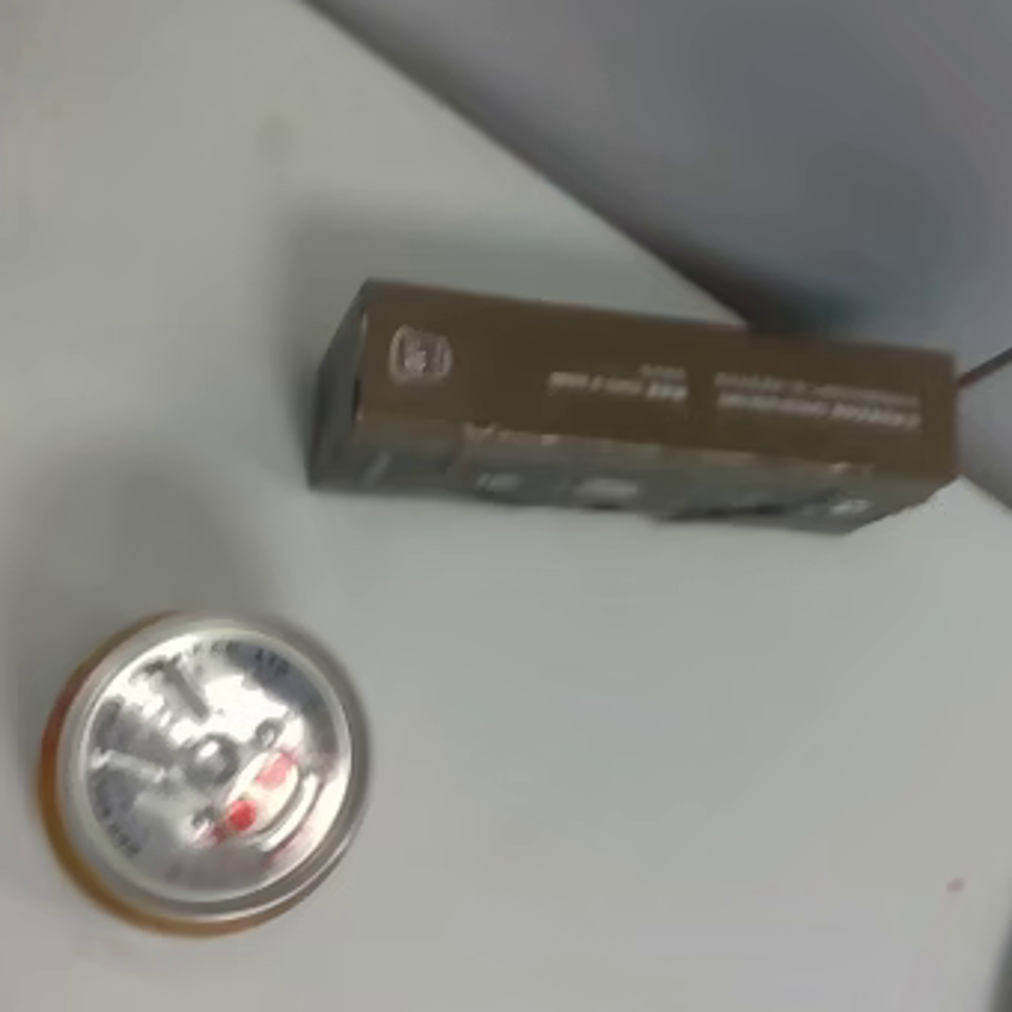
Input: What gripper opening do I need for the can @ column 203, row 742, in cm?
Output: About 6 cm.
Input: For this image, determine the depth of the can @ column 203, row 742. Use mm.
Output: Somewhere near 361 mm.
